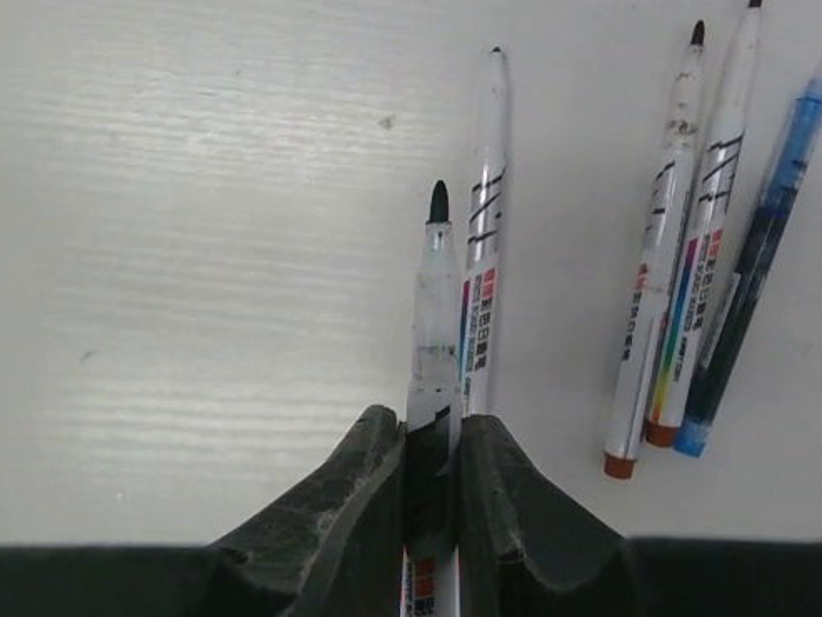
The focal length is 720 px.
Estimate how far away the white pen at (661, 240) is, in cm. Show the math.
Actual size ≈ 13.6 cm
Edges: (616, 477), (703, 25)
Size in pixels = √((703 - 616)² + (477 - 25)²) = 460 px
Depth = focal length · actual size / size in pixels = 720 · 13.6 / 460 = 21.3 cm
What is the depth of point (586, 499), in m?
0.234
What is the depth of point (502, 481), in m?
0.100
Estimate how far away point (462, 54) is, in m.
0.206
